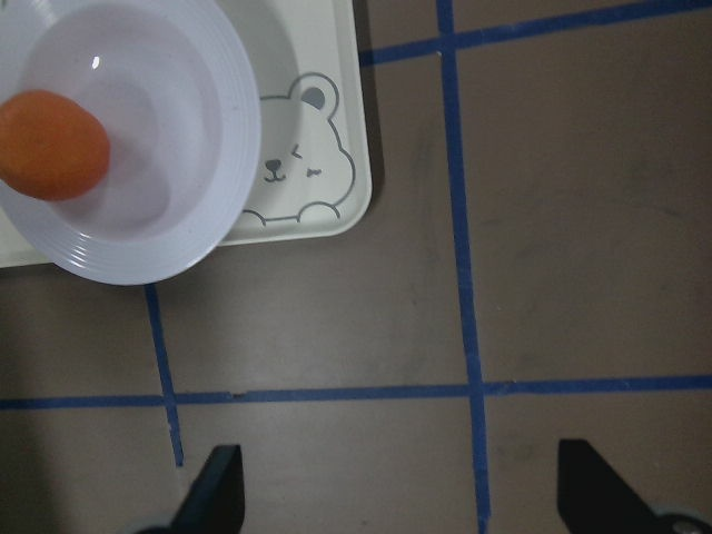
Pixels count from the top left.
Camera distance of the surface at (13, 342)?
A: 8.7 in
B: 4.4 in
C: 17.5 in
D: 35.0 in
C: 17.5 in
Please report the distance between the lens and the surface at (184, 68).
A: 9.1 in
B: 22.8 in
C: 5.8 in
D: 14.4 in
D: 14.4 in
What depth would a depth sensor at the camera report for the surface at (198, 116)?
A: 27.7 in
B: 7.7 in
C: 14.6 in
C: 14.6 in
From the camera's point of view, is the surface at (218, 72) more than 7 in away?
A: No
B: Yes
B: Yes
